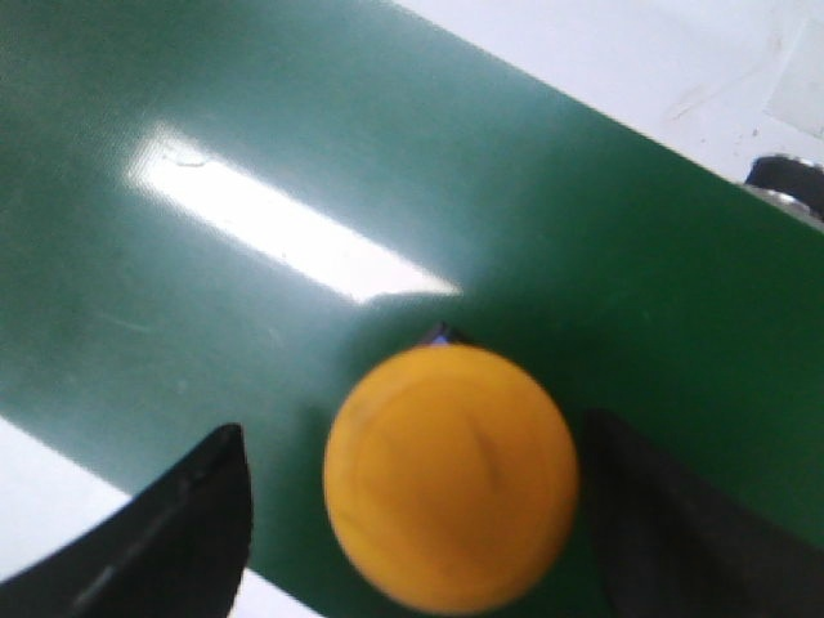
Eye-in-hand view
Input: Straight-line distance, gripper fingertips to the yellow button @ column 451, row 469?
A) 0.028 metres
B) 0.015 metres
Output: B
